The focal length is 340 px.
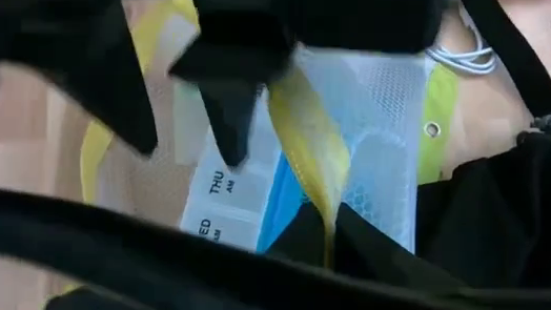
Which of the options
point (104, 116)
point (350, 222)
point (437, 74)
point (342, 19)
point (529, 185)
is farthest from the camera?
point (437, 74)

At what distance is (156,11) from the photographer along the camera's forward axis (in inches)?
10.12

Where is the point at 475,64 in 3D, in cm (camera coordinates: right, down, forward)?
(17.3, -7.8, 28.6)

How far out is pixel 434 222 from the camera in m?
0.235

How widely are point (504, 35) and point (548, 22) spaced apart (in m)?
0.069

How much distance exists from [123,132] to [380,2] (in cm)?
12.6

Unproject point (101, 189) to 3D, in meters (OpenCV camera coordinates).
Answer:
(-0.112, 0.022, 0.224)

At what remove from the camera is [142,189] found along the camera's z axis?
0.752ft

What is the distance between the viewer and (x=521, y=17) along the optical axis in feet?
1.024

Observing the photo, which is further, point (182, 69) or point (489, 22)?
point (489, 22)

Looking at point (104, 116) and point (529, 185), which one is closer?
point (104, 116)

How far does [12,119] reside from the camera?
0.753ft

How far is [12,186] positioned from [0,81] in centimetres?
7.3

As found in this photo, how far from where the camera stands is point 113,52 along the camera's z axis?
13.9cm

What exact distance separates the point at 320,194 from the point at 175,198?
156mm

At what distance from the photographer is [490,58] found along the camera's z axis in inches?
11.60

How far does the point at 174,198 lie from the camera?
23.0 cm

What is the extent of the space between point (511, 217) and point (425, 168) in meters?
0.066

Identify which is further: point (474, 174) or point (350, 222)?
point (474, 174)

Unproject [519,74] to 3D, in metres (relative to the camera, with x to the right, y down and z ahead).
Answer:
(0.213, -0.071, 0.286)

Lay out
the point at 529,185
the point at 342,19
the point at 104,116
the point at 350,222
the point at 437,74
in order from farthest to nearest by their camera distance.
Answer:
the point at 437,74 → the point at 529,185 → the point at 104,116 → the point at 350,222 → the point at 342,19

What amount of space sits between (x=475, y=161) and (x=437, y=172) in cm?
2.9

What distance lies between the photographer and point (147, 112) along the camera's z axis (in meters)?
0.163
